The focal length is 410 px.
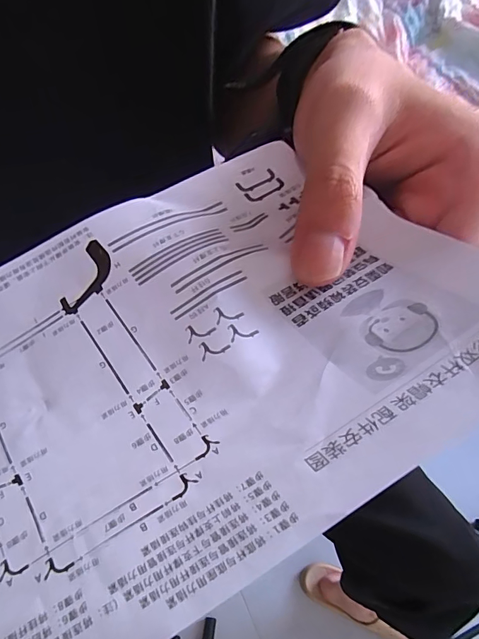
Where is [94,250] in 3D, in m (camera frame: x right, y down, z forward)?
(-0.053, -0.021, 0.154)

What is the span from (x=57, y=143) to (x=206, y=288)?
0.19 m

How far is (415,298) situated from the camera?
13.1 cm

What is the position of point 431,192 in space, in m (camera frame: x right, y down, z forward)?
(0.060, -0.036, 0.154)

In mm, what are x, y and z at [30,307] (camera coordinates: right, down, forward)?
(-73, -2, 142)

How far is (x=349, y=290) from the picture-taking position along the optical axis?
0.455 ft

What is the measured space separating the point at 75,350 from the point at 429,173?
0.13 meters

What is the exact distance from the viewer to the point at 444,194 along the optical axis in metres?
0.15

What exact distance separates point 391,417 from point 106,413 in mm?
79

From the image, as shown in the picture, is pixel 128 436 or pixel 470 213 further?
pixel 470 213

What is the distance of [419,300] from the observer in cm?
12.9

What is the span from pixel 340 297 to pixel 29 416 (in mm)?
103

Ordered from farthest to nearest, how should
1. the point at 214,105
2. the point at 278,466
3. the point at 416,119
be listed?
the point at 214,105 > the point at 416,119 > the point at 278,466

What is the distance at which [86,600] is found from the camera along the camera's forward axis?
78mm

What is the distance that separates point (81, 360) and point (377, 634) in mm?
960

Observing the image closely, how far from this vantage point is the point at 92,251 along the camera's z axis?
15.4 cm

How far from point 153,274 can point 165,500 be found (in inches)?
3.06

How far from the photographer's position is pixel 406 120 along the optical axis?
0.546 feet

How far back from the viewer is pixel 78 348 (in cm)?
13.2

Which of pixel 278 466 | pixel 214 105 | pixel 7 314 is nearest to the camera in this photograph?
pixel 278 466

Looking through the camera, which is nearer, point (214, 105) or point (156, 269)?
point (156, 269)

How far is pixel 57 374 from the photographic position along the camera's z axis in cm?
12.5

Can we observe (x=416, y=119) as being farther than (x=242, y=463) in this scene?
Yes
